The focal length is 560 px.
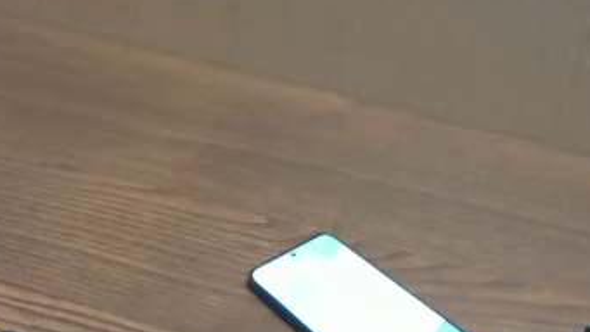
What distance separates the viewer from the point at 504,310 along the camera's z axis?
14.36 inches

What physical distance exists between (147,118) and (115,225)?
0.515ft

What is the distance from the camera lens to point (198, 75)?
23.89 inches

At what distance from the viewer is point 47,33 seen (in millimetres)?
641

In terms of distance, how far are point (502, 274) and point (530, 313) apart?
3.8cm

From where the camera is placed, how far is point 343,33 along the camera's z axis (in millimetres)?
594

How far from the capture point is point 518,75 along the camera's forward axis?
57.7 centimetres

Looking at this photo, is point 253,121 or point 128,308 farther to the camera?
point 253,121

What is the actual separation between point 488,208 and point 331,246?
0.169m

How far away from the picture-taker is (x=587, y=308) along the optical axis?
1.246ft

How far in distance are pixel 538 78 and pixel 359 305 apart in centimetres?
36.6

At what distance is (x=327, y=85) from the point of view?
0.624 meters

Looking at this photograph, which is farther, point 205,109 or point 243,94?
point 243,94

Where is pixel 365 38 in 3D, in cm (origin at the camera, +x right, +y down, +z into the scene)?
(7.5, -13.4, 59.1)

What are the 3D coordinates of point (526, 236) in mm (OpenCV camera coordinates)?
(186, 56, 443)

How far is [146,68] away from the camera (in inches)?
23.71

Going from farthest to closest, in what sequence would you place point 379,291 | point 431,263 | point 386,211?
point 386,211, point 431,263, point 379,291

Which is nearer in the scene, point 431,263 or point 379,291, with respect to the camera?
point 379,291

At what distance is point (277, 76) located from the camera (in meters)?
0.631

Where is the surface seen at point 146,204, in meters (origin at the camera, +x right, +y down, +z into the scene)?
(-0.105, 0.027, 0.401)

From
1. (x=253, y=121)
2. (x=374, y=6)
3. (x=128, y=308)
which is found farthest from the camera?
(x=374, y=6)

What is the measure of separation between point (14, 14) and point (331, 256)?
20.27 inches

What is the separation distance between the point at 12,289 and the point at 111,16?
0.403 meters
